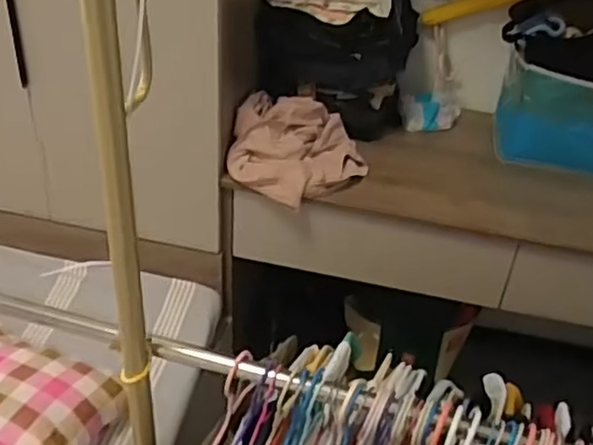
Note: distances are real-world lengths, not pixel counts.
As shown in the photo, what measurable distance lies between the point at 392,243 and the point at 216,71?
0.48 meters

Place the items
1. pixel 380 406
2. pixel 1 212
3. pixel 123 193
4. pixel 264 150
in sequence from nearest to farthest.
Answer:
1. pixel 123 193
2. pixel 380 406
3. pixel 264 150
4. pixel 1 212

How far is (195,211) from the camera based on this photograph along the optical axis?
1297mm

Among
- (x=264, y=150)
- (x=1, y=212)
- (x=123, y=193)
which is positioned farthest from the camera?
(x=1, y=212)

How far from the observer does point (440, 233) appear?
1.28m

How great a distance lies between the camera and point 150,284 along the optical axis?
143.0cm

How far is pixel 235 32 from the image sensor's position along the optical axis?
116.4 cm

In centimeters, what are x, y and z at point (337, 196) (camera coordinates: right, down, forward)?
(8.2, -5.2, 129.1)

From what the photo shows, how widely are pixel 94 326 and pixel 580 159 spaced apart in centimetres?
100.9

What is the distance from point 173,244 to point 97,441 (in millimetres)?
401

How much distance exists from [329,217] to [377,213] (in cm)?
9.5

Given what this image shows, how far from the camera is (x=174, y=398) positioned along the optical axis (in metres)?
1.20

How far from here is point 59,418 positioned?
106.5cm

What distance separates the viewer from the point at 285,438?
82.5 centimetres

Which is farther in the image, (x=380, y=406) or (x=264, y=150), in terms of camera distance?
(x=264, y=150)

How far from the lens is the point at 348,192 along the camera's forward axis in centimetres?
129.3

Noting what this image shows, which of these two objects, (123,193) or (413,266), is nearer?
(123,193)

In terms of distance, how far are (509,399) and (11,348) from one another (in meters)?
0.80

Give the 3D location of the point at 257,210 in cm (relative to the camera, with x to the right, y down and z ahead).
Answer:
(-7.2, -2.6, 131.8)

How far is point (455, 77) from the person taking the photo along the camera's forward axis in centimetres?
154.4

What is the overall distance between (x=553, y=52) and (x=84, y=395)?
108.3cm

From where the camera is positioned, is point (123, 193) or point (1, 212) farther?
point (1, 212)

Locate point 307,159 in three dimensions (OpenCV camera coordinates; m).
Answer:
(0.025, -0.123, 1.286)
